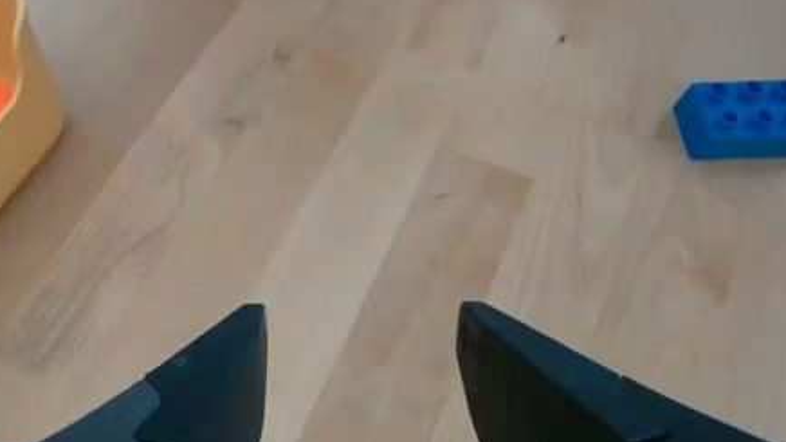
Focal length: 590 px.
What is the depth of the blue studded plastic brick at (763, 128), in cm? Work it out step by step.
Physical size ~ 3.5 cm
Opposite edges: (762, 82), (764, 158)
Apparent size = sqrt((764 - 762)**2 + (158 - 82)**2) = 76 px
Depth = focal length * physical size / apparent size = 590 * 3.5 / 76 = 27.2 cm
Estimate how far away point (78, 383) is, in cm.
24.3
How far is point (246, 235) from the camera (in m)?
0.272
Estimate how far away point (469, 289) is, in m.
0.256
